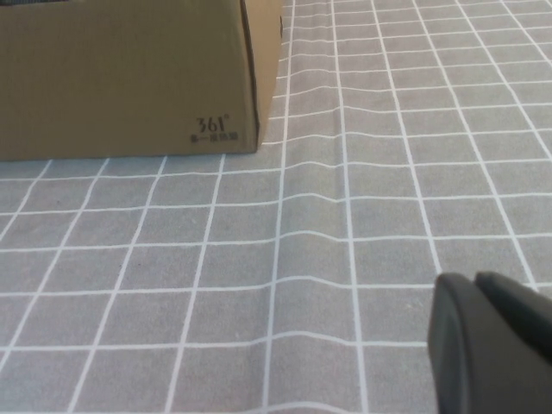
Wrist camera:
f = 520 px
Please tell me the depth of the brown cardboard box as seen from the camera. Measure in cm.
37.2
